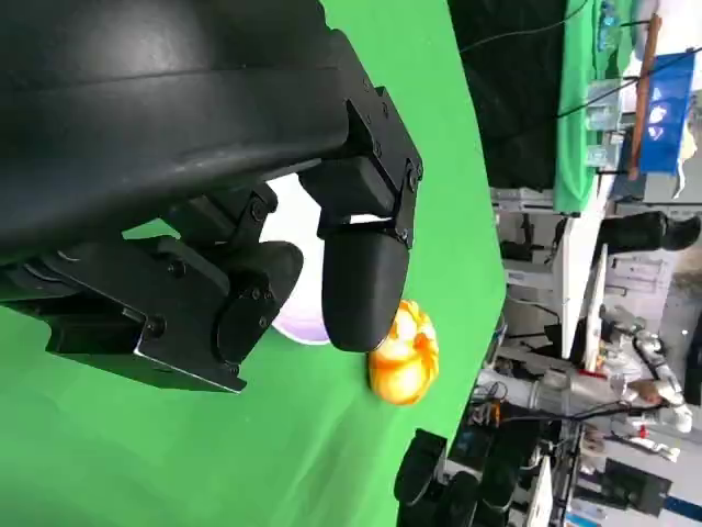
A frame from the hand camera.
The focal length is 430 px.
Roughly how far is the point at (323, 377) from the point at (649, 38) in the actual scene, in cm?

111.6 centimetres

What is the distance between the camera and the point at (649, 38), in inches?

38.5 inches

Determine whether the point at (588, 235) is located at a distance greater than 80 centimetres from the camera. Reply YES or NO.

YES

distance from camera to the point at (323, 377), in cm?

36.6 centimetres

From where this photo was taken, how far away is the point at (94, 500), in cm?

21.4 centimetres

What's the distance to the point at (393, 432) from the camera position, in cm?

49.0 centimetres

